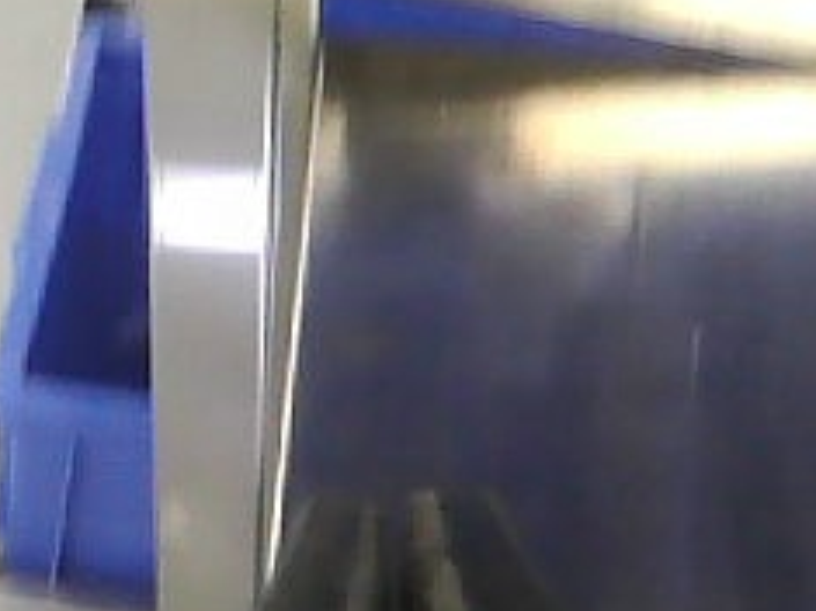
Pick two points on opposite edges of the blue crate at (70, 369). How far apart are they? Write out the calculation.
Real size ≈ 28.9 cm
Opposite edges: (65, 106), (75, 592)
Size in pixels = √((75 − 65)² + (592 − 106)²) = 486 px
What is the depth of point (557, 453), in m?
0.48
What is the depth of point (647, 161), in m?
0.59
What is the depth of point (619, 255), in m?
0.55
